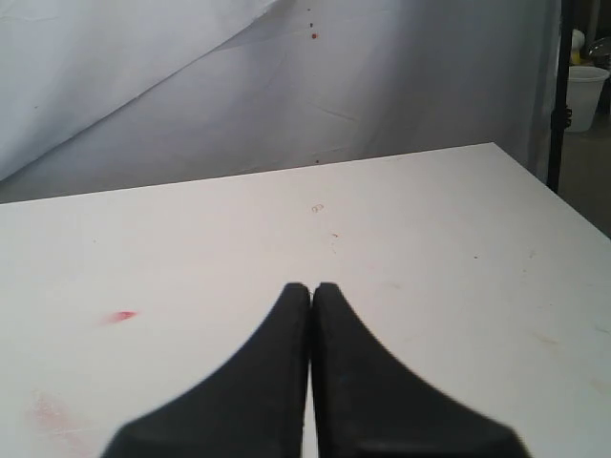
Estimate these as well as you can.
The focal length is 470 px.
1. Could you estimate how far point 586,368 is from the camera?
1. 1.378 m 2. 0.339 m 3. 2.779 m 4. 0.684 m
2. 0.339 m
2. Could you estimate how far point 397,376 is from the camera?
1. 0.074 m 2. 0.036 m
1. 0.074 m
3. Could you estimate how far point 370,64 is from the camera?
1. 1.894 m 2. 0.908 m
2. 0.908 m
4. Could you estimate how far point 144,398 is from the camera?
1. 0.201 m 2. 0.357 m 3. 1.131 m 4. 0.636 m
2. 0.357 m
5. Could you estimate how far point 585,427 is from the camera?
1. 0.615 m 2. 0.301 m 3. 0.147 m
2. 0.301 m
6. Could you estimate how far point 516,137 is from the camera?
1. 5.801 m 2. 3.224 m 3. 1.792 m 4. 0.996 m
4. 0.996 m
